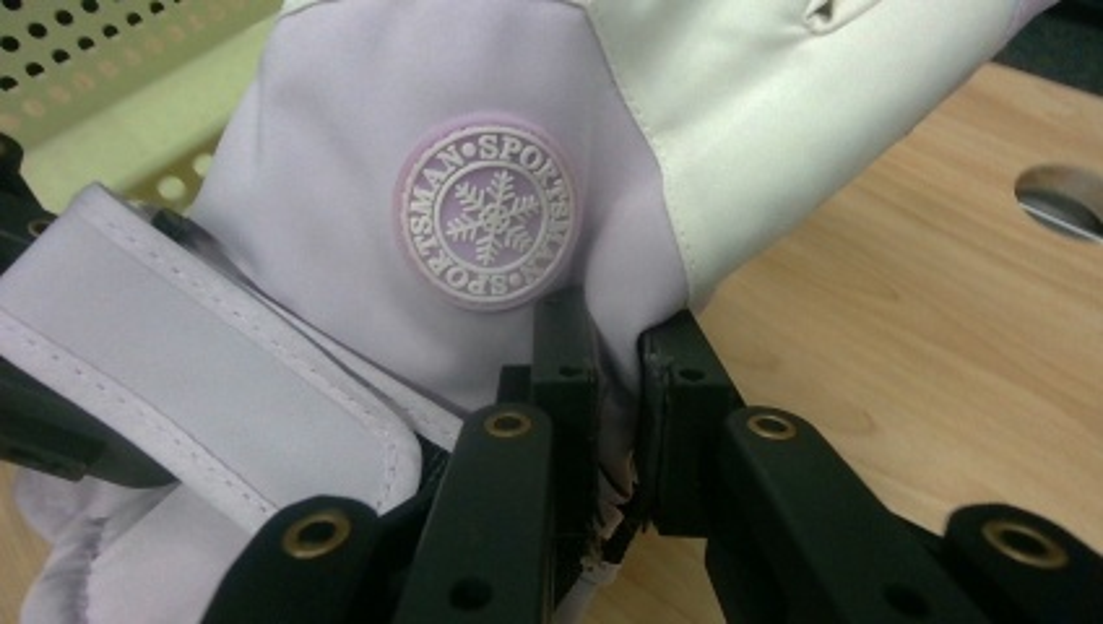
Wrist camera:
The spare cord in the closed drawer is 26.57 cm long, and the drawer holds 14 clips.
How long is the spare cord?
The spare cord is 26.57 cm long.

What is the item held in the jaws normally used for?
Keeping a hand warm

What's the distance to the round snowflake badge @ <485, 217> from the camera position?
9.6 cm

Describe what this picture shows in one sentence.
A black gripper is holding a pale lilac and white glove with a round snowflake badge, next to a yellowish-green container with holes in it.

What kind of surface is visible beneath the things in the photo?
It is a light brown surface with a wood grain.

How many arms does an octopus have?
An octopus has eight arms.

